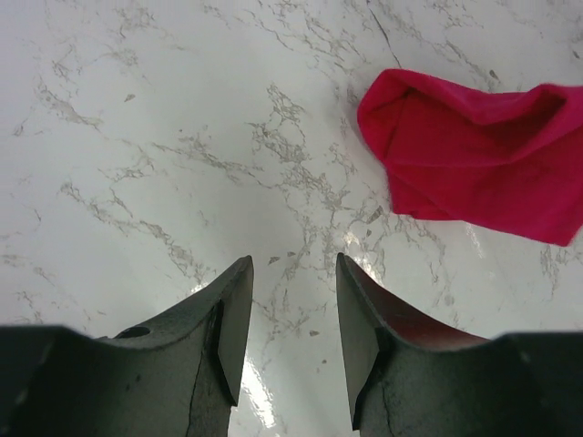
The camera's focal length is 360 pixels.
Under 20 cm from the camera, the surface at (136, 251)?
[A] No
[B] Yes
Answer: [A]
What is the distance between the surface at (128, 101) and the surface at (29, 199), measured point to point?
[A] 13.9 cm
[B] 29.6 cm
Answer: [A]
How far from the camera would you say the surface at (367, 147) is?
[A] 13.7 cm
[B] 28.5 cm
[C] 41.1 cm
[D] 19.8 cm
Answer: [C]
